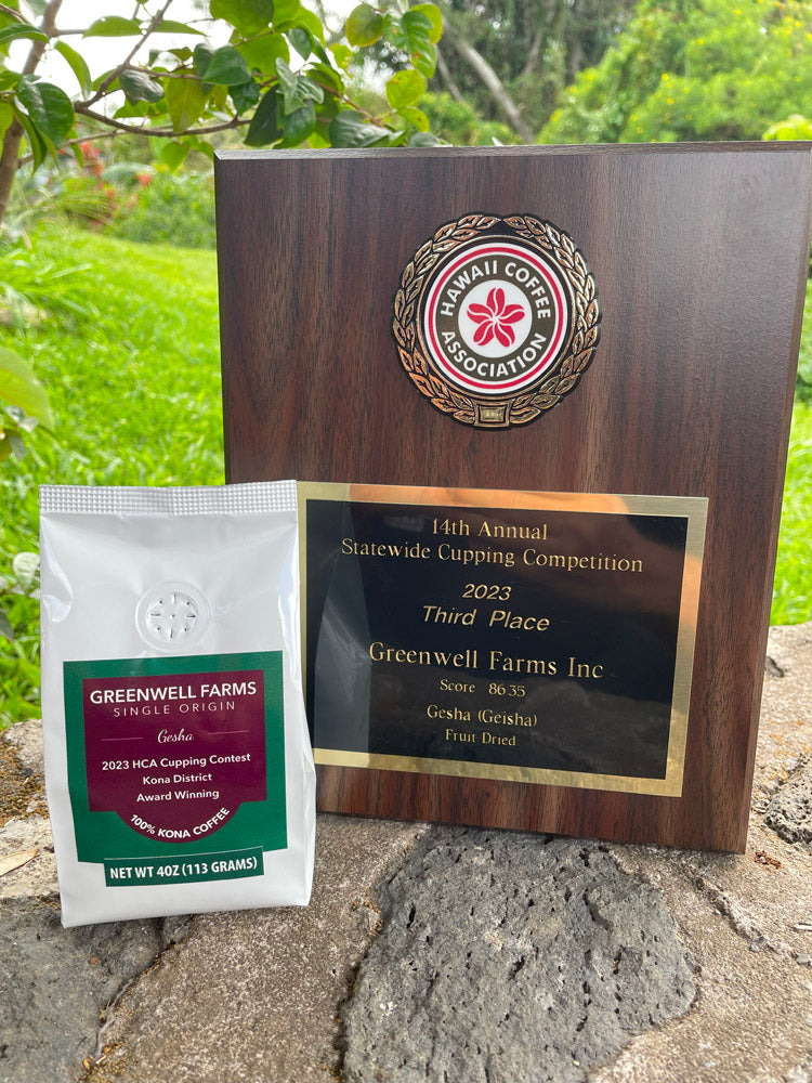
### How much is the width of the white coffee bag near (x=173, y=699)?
Maybe 8.6 centimetres.

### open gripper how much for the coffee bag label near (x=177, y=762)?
Looks like 7.4 centimetres.

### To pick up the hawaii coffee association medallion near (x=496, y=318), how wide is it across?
Looks like 7.7 centimetres.

